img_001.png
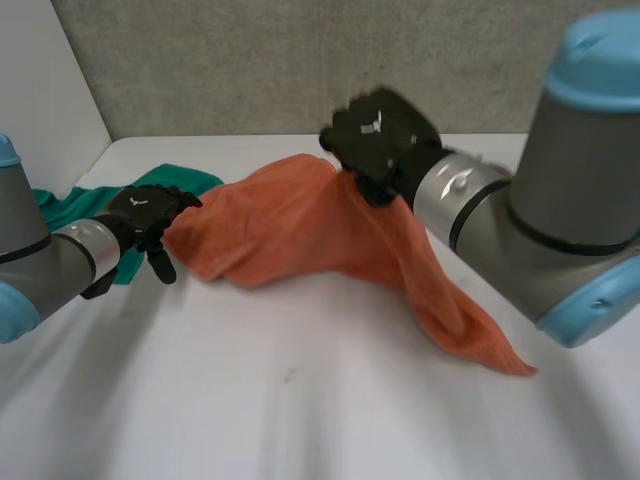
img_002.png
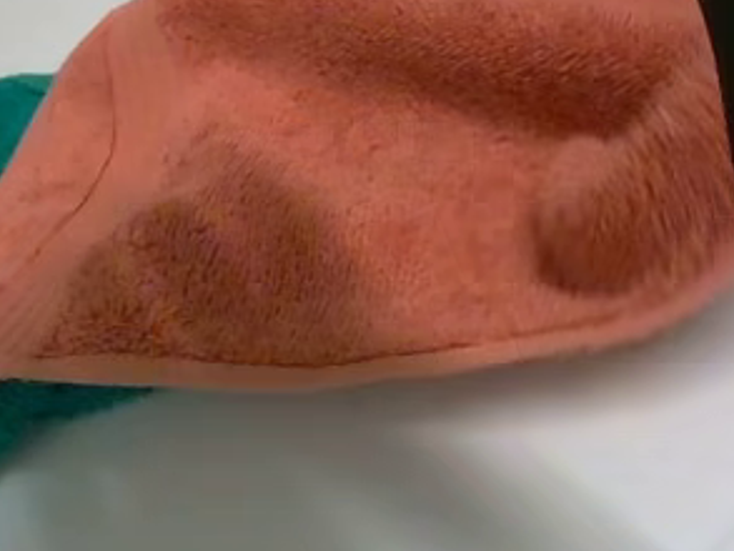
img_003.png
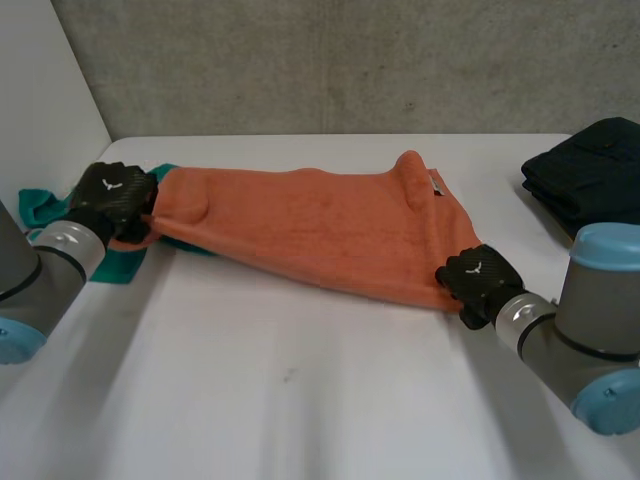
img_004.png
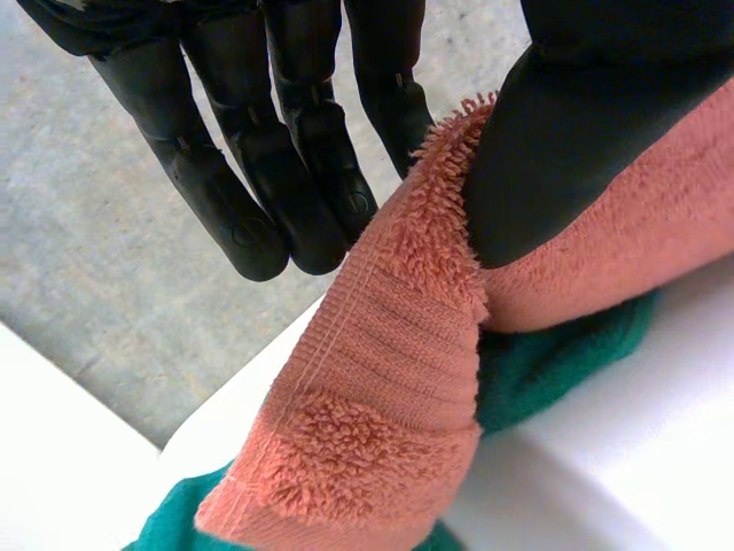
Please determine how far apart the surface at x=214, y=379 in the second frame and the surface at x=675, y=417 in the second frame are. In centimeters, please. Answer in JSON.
{"result_cm": 10.1}
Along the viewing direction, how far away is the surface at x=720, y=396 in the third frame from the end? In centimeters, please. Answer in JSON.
{"result_cm": 21.1}
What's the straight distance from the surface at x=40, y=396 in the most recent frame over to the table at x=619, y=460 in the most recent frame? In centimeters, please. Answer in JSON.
{"result_cm": 57.2}
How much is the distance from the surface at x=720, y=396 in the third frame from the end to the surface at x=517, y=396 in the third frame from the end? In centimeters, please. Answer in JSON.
{"result_cm": 4.1}
